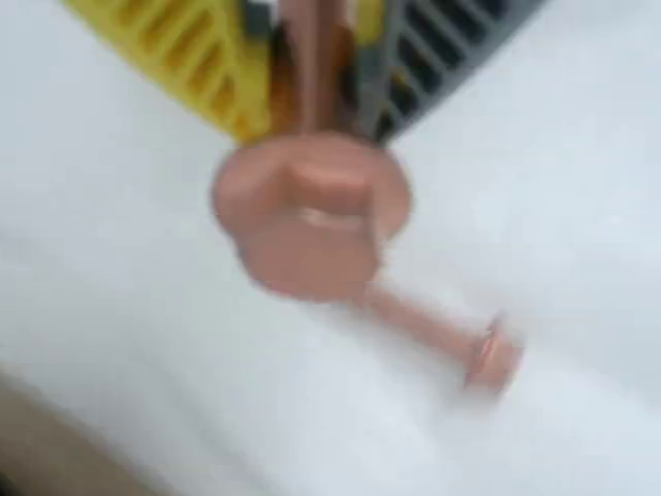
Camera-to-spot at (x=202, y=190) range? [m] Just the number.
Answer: 0.258
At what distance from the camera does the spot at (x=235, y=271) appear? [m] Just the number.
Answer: 0.264
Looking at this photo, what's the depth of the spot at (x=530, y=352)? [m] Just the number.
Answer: 0.292
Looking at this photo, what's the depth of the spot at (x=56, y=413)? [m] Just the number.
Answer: 0.255
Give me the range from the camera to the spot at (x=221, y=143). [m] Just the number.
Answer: 0.257
